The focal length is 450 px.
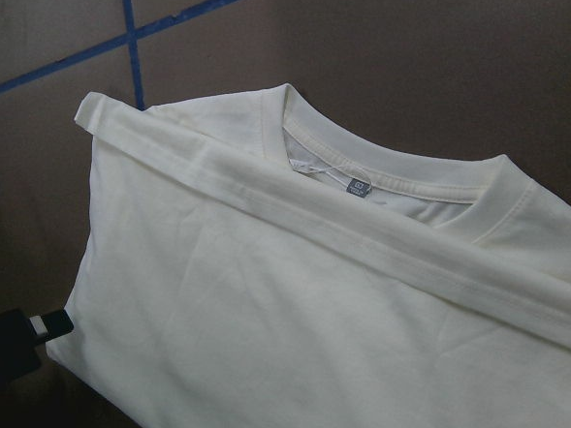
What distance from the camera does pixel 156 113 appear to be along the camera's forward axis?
15.70 inches

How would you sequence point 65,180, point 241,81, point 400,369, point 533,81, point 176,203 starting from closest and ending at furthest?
point 533,81 < point 400,369 < point 241,81 < point 176,203 < point 65,180

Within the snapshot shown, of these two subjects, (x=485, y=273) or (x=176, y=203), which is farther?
(x=176, y=203)

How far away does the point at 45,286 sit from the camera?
0.471 m

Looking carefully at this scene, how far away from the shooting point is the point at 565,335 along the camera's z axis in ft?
0.914

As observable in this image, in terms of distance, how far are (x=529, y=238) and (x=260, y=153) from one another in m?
0.201

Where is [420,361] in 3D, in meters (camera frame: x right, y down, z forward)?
(0.094, 0.103, 0.316)

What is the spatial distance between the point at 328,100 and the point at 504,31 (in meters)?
0.123

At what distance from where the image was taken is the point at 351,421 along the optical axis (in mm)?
337

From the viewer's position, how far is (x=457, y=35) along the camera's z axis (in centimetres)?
29.9

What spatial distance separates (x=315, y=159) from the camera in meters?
0.341

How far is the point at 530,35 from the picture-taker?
0.282m

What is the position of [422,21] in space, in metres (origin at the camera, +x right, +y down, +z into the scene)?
(0.094, -0.132, 0.308)

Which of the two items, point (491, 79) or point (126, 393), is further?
point (126, 393)

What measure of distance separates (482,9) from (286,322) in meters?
0.262

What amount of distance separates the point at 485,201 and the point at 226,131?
0.206 m

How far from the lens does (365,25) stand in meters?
0.323

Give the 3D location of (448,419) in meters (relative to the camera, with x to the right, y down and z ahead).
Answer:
(0.111, 0.141, 0.309)

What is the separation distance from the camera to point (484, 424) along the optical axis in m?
0.300

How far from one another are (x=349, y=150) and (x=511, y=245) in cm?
12.5

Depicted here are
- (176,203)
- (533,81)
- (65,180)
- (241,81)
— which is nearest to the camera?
(533,81)

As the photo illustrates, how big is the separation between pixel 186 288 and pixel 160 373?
3.29 inches

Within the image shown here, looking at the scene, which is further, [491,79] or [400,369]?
[400,369]
